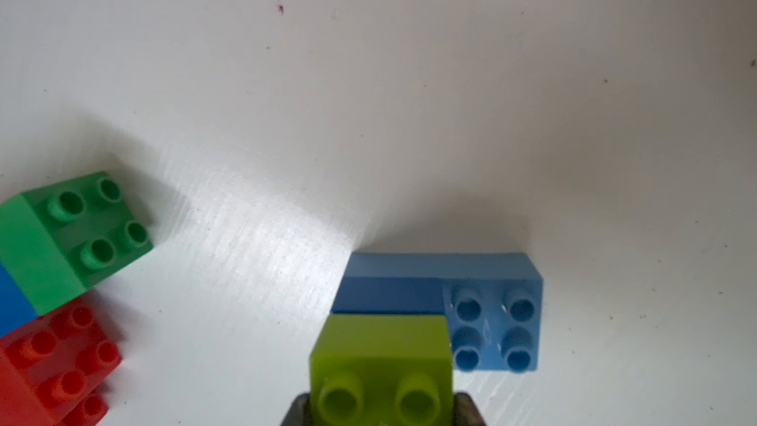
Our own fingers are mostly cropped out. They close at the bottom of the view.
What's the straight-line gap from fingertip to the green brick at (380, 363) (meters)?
approx. 0.023 m

